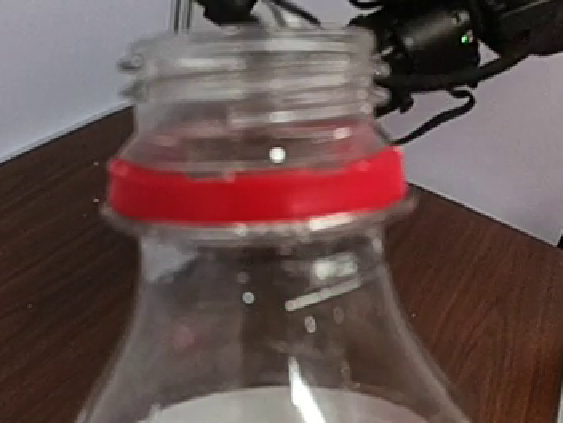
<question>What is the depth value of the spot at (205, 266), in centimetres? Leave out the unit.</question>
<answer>6.5</answer>
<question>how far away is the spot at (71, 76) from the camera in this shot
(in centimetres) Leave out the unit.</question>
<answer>72.6</answer>
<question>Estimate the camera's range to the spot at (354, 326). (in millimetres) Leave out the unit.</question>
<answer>67</answer>
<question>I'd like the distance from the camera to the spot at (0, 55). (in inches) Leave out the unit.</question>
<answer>23.7</answer>
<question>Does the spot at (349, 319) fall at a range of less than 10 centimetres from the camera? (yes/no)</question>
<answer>yes</answer>
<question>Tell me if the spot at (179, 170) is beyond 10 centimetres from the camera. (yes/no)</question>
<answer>no</answer>
